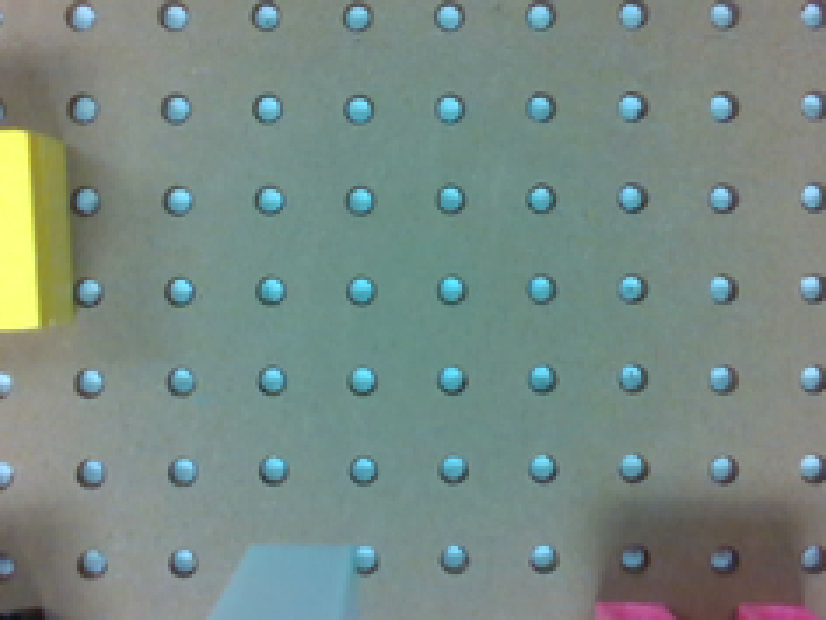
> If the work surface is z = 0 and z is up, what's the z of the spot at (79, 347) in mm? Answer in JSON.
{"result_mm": 0}
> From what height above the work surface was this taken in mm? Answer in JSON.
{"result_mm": 301}
